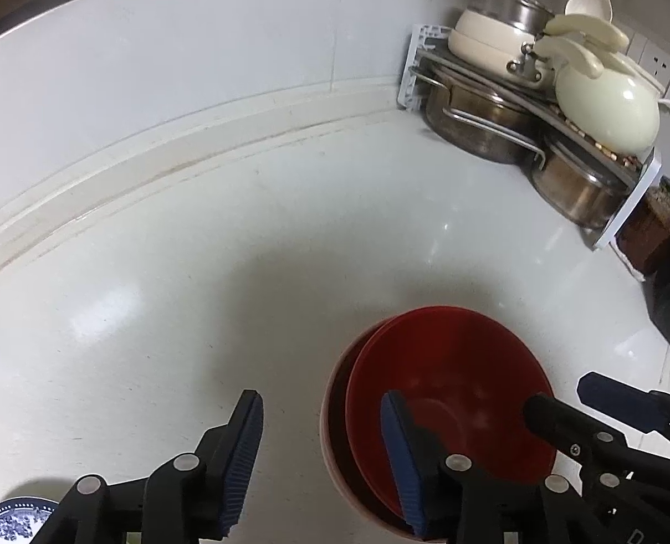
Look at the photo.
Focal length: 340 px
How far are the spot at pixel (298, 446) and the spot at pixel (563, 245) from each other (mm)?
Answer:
About 380 millimeters apart.
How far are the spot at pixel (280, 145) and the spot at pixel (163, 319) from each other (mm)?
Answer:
About 265 millimeters apart.
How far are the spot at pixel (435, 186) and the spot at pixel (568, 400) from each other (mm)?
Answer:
About 273 millimeters apart.
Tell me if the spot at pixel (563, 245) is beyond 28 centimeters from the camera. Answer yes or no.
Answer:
Yes
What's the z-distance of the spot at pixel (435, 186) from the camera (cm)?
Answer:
The depth is 38.4 centimeters.
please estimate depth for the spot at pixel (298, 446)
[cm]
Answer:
It's roughly 19.1 centimeters from the lens.
